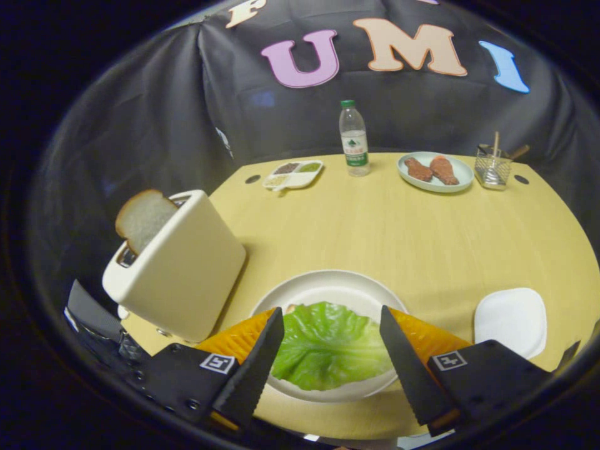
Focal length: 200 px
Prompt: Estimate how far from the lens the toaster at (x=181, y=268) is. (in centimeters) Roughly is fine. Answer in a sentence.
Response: Along the camera's viewing axis, the toaster at (x=181, y=268) is 23cm out.

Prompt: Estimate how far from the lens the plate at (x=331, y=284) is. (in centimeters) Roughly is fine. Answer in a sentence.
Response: Along the camera's viewing axis, the plate at (x=331, y=284) is 27cm out.

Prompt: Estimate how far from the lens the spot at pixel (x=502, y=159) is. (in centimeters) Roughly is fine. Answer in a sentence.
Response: Along the camera's viewing axis, the spot at pixel (x=502, y=159) is 30cm out.

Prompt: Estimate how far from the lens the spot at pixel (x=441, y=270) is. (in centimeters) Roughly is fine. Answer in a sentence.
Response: Along the camera's viewing axis, the spot at pixel (x=441, y=270) is 24cm out.

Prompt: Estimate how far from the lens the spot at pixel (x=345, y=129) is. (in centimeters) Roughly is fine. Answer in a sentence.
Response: Along the camera's viewing axis, the spot at pixel (x=345, y=129) is 44cm out.

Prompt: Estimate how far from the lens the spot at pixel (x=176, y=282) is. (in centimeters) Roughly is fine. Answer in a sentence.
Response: Along the camera's viewing axis, the spot at pixel (x=176, y=282) is 22cm out.

